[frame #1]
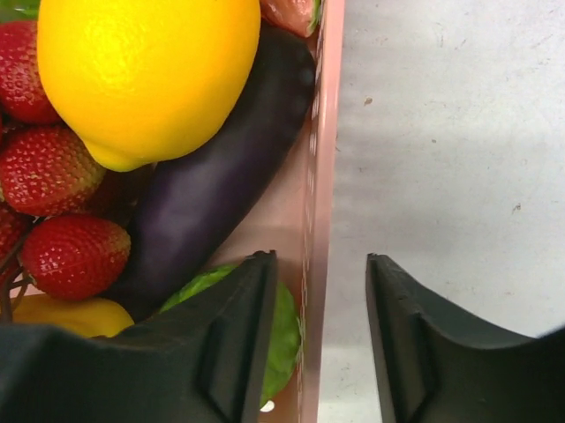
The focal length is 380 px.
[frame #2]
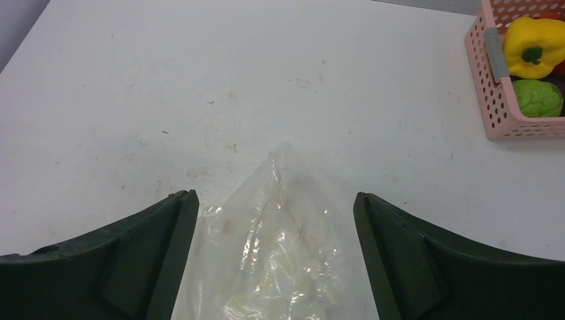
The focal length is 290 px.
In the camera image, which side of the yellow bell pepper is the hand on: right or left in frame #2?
Left.
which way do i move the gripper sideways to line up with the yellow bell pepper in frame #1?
Left.
